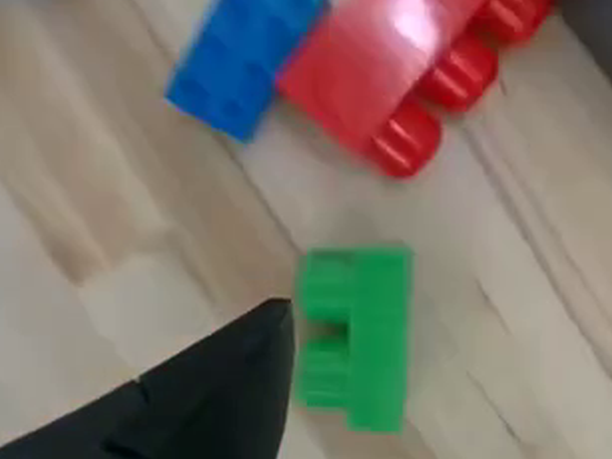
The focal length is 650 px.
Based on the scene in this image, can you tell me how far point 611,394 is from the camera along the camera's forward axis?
248 millimetres

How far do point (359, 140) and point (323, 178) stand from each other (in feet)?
0.116

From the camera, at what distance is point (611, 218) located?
0.804 ft

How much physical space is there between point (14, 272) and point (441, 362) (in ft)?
0.546

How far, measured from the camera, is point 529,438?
25.1cm

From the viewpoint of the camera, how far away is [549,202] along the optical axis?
9.71 inches

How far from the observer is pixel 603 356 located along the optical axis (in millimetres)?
248

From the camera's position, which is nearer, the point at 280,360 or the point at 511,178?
the point at 280,360

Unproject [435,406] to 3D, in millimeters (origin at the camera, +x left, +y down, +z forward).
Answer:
(-52, 70, 253)

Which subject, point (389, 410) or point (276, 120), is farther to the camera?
point (276, 120)

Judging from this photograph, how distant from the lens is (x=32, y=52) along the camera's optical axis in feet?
0.844

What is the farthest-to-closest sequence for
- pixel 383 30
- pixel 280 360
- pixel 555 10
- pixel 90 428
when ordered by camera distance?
pixel 555 10 > pixel 383 30 > pixel 280 360 > pixel 90 428

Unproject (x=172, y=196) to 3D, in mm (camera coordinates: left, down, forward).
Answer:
(50, -13, 256)

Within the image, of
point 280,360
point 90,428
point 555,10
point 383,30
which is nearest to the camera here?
point 90,428

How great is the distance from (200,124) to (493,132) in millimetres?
113

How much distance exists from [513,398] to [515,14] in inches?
5.80

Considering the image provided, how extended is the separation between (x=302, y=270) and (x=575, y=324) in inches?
4.41

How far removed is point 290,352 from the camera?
106 millimetres

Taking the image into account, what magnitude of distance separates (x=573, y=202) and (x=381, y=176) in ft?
0.254

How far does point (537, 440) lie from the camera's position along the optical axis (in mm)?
251

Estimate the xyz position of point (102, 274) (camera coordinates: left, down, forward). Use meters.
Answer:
(0.076, 0.017, 0.260)

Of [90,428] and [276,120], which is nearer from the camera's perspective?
[90,428]

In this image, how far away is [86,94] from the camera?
0.842 ft
